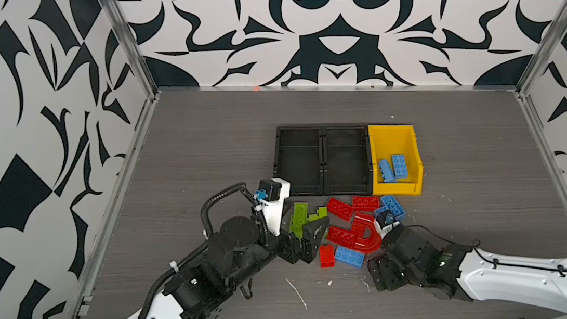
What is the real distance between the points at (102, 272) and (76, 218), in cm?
14.4
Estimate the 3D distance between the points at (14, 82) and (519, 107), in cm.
129.7
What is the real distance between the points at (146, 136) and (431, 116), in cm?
87.0
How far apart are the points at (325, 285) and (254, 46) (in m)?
0.686
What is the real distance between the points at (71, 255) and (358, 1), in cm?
93.7
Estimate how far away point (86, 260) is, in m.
0.936
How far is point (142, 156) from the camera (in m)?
1.139
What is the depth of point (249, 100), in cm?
123.6
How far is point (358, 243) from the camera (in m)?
0.918
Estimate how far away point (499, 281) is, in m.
0.557
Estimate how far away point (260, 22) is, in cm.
111.5
